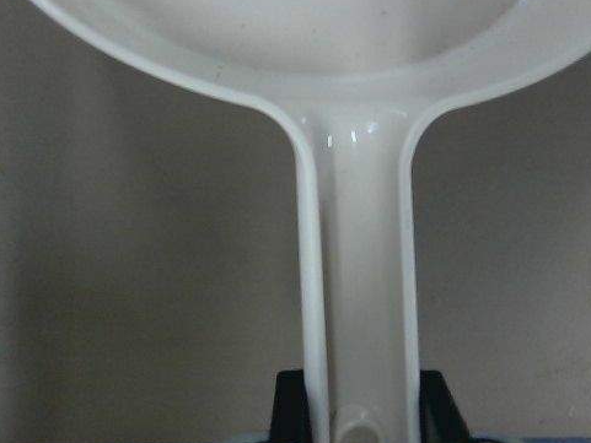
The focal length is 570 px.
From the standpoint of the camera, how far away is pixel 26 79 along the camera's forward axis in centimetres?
23.3

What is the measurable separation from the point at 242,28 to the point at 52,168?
0.101 m

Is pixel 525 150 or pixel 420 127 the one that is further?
pixel 525 150

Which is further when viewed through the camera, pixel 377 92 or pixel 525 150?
pixel 525 150

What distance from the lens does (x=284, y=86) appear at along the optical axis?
0.179 metres

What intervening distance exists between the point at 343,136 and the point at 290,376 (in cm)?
6.7

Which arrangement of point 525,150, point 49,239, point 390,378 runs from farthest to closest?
point 525,150 → point 49,239 → point 390,378

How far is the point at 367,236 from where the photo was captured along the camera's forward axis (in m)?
0.150

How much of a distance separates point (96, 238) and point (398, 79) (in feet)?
0.463

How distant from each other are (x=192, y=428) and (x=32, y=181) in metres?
0.127

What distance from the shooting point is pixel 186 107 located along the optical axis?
0.794 ft

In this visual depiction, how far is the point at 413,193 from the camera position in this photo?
0.261 metres

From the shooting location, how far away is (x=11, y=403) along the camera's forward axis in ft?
0.803

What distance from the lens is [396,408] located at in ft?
0.477

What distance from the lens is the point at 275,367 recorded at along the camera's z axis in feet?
0.852

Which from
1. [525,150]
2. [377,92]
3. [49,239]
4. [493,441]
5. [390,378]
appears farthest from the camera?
[525,150]

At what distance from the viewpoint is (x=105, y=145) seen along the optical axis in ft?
0.786

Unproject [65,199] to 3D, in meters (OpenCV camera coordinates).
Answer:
(-0.095, -0.009, 0.240)

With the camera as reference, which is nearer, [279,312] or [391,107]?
[391,107]

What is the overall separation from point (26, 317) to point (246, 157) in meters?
0.113

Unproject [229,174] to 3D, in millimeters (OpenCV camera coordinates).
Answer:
(-29, -20, 248)

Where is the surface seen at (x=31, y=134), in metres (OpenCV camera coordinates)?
(-0.108, -0.036, 0.235)
